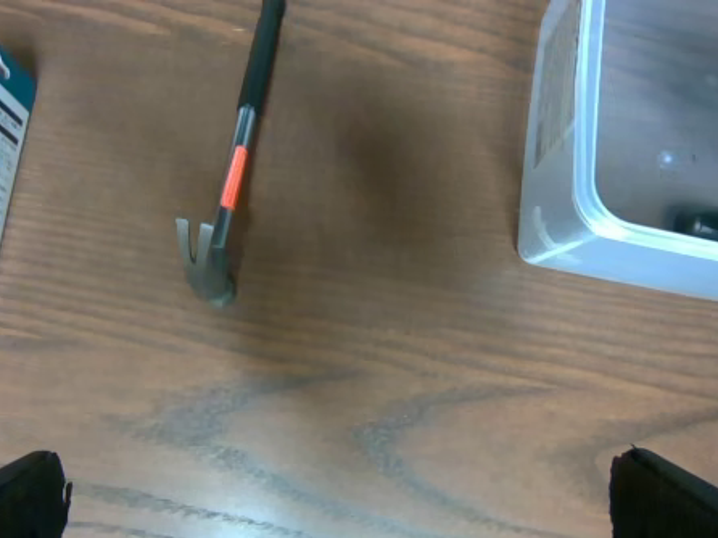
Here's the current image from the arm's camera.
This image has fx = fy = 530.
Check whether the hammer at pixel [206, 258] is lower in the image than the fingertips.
No
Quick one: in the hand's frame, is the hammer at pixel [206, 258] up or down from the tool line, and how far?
Down by 2.5 centimetres
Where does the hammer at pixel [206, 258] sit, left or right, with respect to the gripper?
Left
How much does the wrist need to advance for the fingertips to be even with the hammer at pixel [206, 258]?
Roughly 16.4 centimetres
